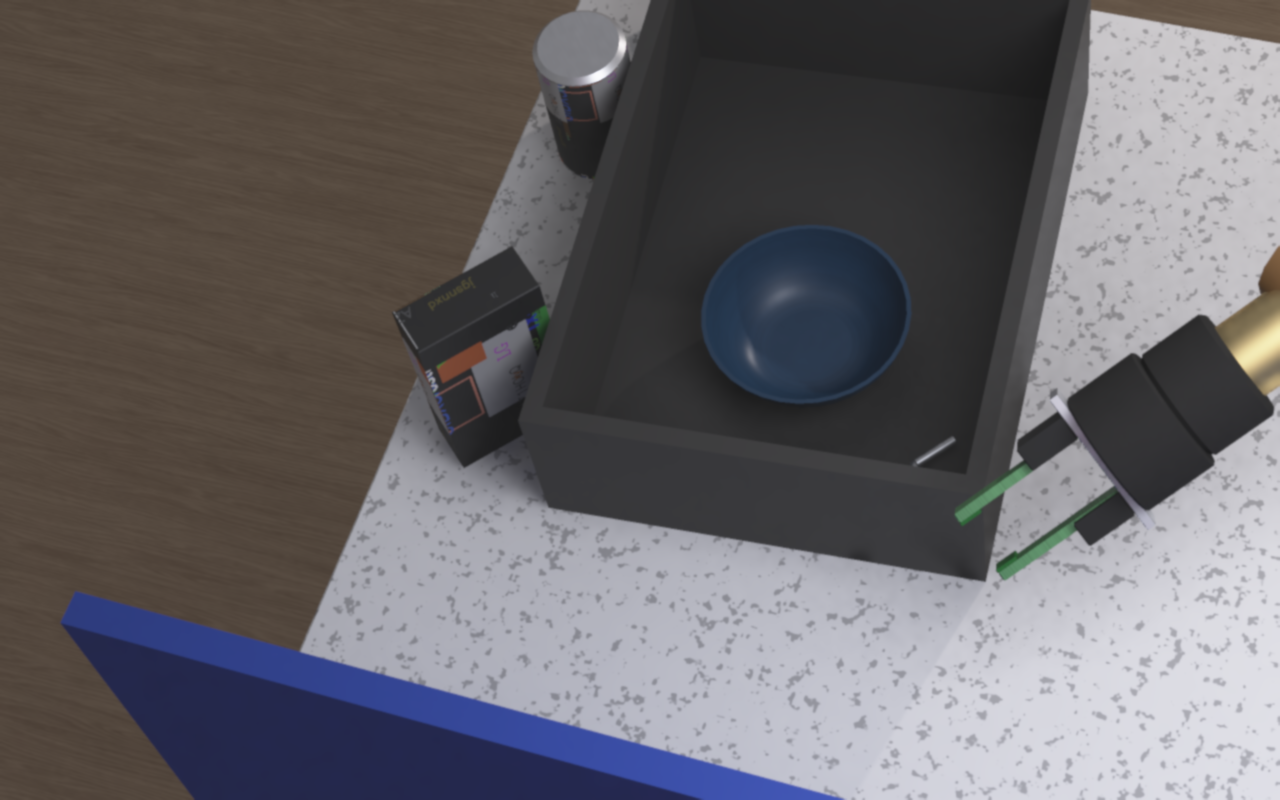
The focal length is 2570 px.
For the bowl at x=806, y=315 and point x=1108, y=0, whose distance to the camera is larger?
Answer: Point x=1108, y=0.
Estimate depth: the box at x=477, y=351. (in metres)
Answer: 1.67 meters.
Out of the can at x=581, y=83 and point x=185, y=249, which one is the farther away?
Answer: Point x=185, y=249.
